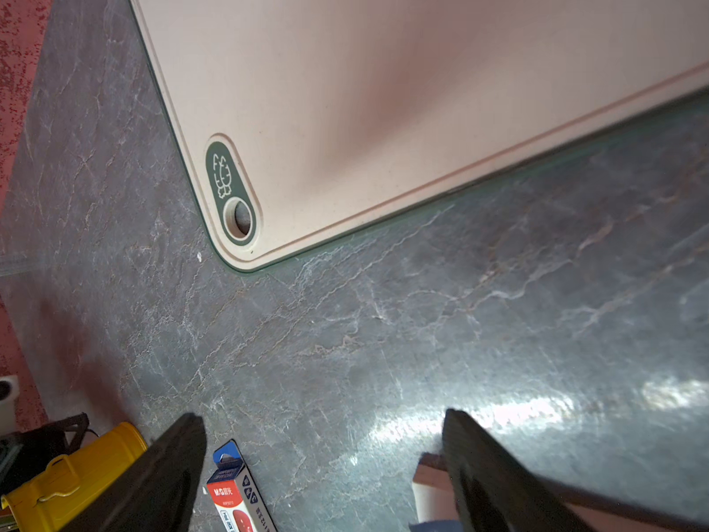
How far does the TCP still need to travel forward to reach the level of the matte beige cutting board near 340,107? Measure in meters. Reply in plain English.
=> Along where the gripper points, the separation between its tips and the matte beige cutting board near 340,107 is 0.111m.
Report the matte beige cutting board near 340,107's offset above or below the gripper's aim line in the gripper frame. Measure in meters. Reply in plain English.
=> For the arm to point straight at the matte beige cutting board near 340,107, its up/down shift in the end effector's frame is 0.085m up.
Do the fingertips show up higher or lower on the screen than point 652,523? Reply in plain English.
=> The fingertips are higher in the image.
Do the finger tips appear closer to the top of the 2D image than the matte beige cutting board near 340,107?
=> No.
